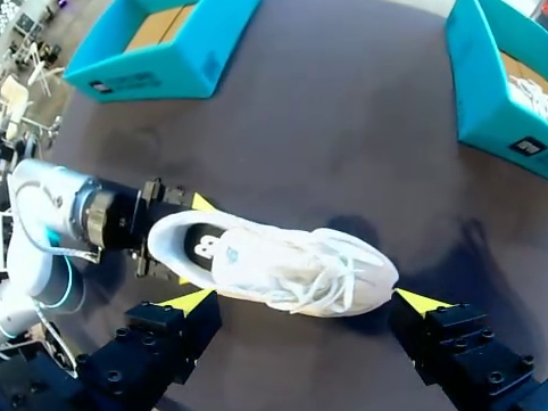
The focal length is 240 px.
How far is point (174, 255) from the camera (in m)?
0.24
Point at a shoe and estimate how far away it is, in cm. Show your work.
Location: (321, 272)
Endpoints: (265, 303), (277, 228)
Size in pixels = √((277 − 265)² + (303 − 228)²) = 76 px
Physical size ≈ 7.6 cm
Distance = focal length × physical size / size in pixels = 240 × 7.6 / 76 = 24.0 cm
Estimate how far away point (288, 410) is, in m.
0.29
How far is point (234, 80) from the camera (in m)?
0.35
